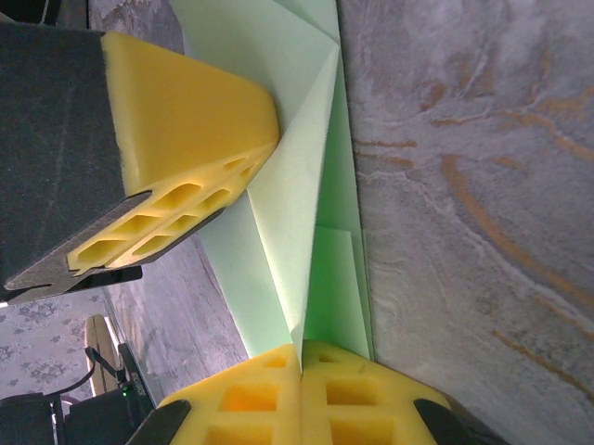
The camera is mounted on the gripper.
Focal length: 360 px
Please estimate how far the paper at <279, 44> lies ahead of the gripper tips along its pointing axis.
32 millimeters in the pointing direction.
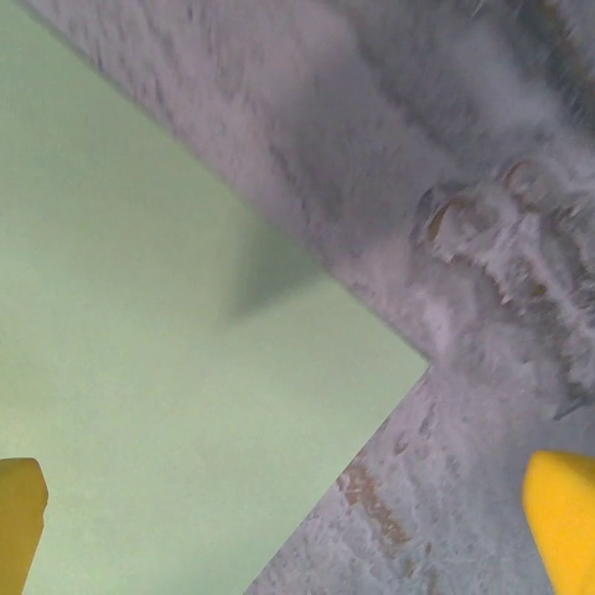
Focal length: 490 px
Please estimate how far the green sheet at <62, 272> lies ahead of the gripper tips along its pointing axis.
25 millimeters in the pointing direction.
